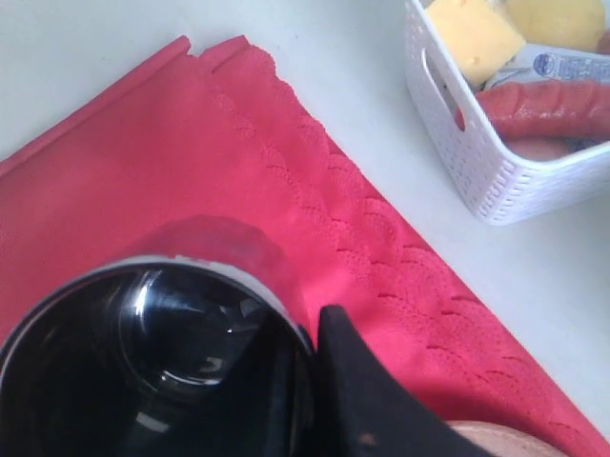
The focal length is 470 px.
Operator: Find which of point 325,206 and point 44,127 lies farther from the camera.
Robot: Point 44,127.
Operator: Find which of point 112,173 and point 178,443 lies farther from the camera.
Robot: Point 112,173.
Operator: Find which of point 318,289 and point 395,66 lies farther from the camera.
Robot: Point 395,66.
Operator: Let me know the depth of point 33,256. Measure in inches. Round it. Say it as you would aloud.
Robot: Twelve inches.
